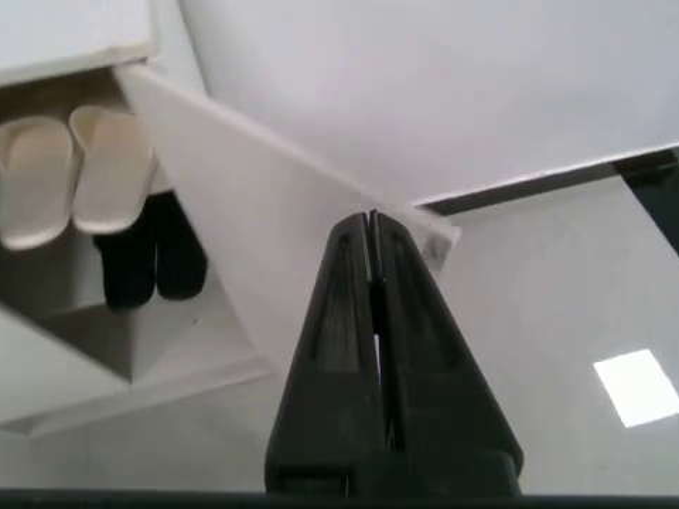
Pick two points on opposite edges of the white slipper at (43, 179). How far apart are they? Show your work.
Actual size ≈ 8.3 cm
Edges: (3, 185), (75, 176)
Apparent size = sqrt((75 - 3)^2 + (185 - 176)^2) = 73 px
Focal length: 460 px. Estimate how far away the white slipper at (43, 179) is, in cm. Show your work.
Depth = focal length * actual size / apparent size = 460 * 8.3 / 73 = 52.3 cm
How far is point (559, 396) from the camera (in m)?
0.995
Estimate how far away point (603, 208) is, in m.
1.175
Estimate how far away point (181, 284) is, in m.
0.736
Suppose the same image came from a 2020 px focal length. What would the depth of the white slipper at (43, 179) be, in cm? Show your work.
Depth = focal length * actual size / apparent size = 2020 * 8.3 / 73 = 229.7 cm
